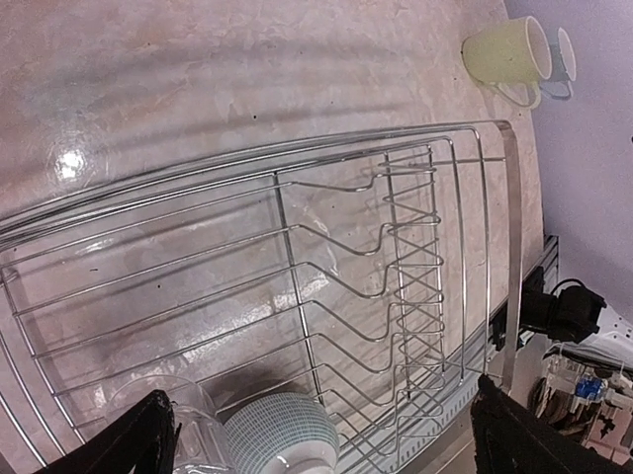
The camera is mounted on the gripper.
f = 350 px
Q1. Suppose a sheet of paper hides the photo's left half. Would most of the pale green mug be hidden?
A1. no

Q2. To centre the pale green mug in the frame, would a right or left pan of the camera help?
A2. right

